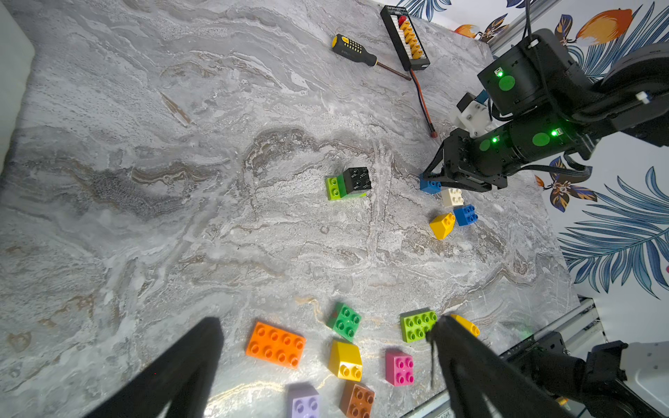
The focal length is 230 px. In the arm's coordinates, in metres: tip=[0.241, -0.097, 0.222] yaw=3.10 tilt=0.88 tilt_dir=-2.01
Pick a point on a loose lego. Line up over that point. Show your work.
Loose lego: at (277, 344)
Where the gripper would land: (255, 297)
Gap right in the image ≈ 0.027 m
Gap up in the image ≈ -0.048 m
Image right, in the arm's axes = (cos(yaw), sin(yaw)) = (cos(3.10), sin(3.10)) = (-0.999, 0.042)
Image up, in the arm's axes = (-sin(yaw), cos(yaw)) = (-0.042, -0.999)
Move = gap right × image right + gap up × image up = 0.027 × (-0.999, 0.042) + (-0.048) × (-0.042, -0.999) = (-0.025, 0.049) m
New position = tip + move = (0.241, -0.097) + (-0.025, 0.049) = (0.216, -0.048) m
Distance to move = √((-0.025)² + 0.049²) = 0.055 m
Lined up to begin with (within 0.02 m)? 0.055 ≥ 0.02, so no
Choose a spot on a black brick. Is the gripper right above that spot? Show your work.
Black brick: at (356, 178)
Where the gripper would land: (255, 297)
Gap right in the image ≈ 0.121 m
Gap up in the image ≈ 0.148 m
Image right, in the arm's axes = (cos(yaw), sin(yaw)) = (cos(3.10), sin(3.10)) = (-0.999, 0.042)
Image up, in the arm's axes = (-sin(yaw), cos(yaw)) = (-0.042, -0.999)
Move = gap right × image right + gap up × image up = 0.121 × (-0.999, 0.042) + 0.148 × (-0.042, -0.999) = (-0.127, -0.143) m
New position = tip + move = (0.241, -0.097) + (-0.127, -0.143) = (0.114, -0.240) m
Distance to move = √((-0.127)² + (-0.143)²) = 0.191 m
Lined up (within 0.02 m)? 0.191 ≥ 0.02, so no
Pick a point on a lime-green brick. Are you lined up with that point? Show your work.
Lime-green brick: at (335, 186)
Where the gripper would land: (255, 297)
Gap right in the image ≈ 0.103 m
Gap up in the image ≈ 0.145 m
Image right, in the arm's axes = (cos(yaw), sin(yaw)) = (cos(3.10), sin(3.10)) = (-0.999, 0.042)
Image up, in the arm's axes = (-sin(yaw), cos(yaw)) = (-0.042, -0.999)
Move = gap right × image right + gap up × image up = 0.103 × (-0.999, 0.042) + 0.145 × (-0.042, -0.999) = (-0.109, -0.141) m
New position = tip + move = (0.241, -0.097) + (-0.109, -0.141) = (0.132, -0.238) m
Distance to move = √((-0.109)² + (-0.141)²) = 0.178 m
Lined up (within 0.02 m)? 0.178 ≥ 0.02, so no
